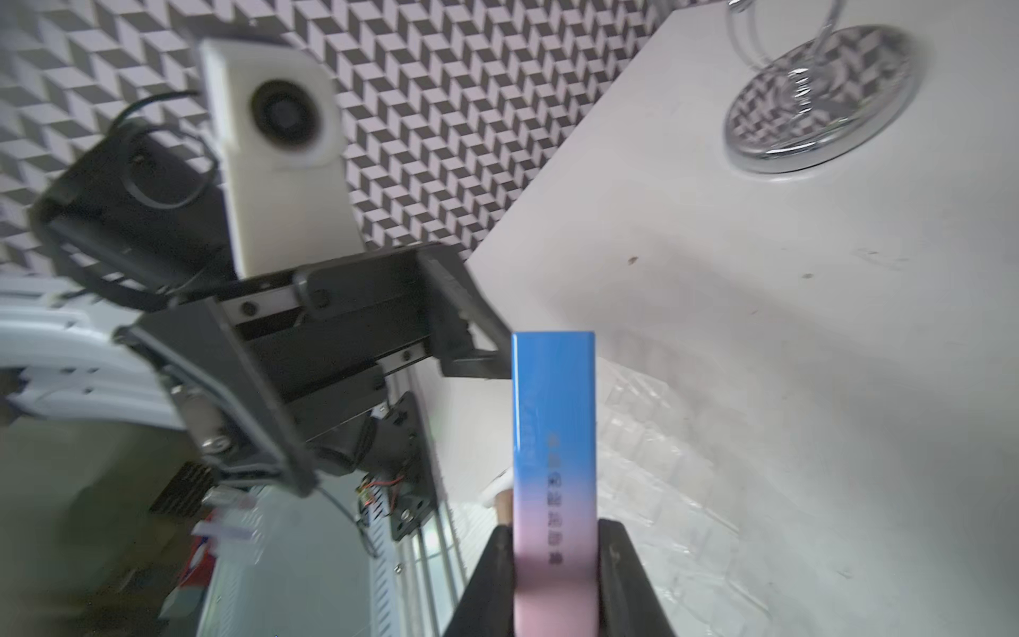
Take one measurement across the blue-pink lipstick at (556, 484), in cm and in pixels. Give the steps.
Real size ≈ 1.8 cm
Edge pixels: (514, 484), (596, 484)
Size in the image = 596 − 514 = 82 px
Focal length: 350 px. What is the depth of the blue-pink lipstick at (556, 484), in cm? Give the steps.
Depth = focal length × real size / size in the image = 350 × 1.8 / 82 = 7.7 cm
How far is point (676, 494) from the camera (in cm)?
25.2
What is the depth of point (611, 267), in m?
0.396
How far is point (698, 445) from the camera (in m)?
0.259
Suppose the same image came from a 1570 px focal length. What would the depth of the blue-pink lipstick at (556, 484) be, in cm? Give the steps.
Depth = focal length × real size / size in the image = 1570 × 1.8 / 82 = 34.5 cm
